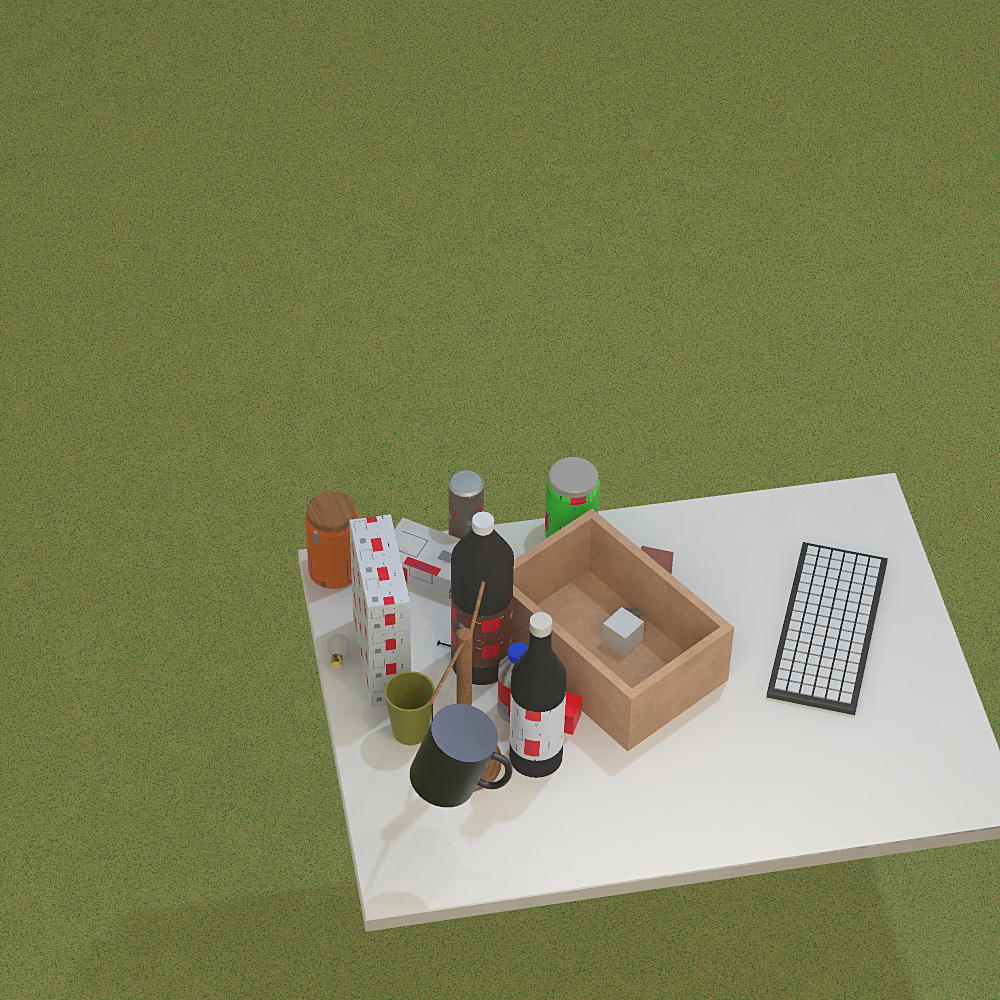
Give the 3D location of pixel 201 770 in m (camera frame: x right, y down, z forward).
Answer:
(-0.524, 0.475, 4.987)

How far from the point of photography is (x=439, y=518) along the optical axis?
5.393 metres

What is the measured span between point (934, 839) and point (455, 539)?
0.843 m

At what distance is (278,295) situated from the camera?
579.8cm

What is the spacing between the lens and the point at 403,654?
4016mm

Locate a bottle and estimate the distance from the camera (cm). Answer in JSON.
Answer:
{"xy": [537, 704], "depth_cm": 388.6}

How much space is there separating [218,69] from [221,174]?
13.80 inches

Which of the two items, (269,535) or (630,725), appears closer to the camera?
(630,725)

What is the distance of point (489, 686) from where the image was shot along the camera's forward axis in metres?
4.119

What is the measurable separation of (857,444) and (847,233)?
608mm

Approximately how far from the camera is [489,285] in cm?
582.6

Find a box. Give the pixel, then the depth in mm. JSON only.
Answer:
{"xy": [379, 603], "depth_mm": 3930}

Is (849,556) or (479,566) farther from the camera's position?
(849,556)

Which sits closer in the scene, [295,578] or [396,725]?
[396,725]

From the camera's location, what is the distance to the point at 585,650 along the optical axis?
4.012m

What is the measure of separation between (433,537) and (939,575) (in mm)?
1406

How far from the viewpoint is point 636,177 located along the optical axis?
605.6cm

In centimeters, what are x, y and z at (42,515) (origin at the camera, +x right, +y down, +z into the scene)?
(-86.8, 2.9, 538.5)

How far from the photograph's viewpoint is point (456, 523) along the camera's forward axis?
424.3cm
